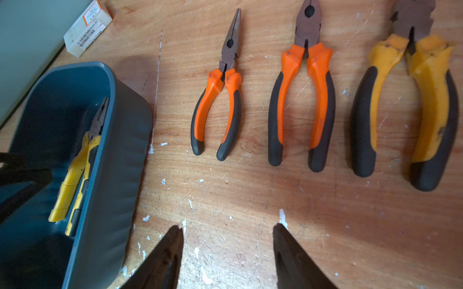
Measure the gap from the fingertips to the pliers at 307,47. I need it in inches. -> 6.6
The teal storage box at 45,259 within 5 in of the fingers' ends? -> No.
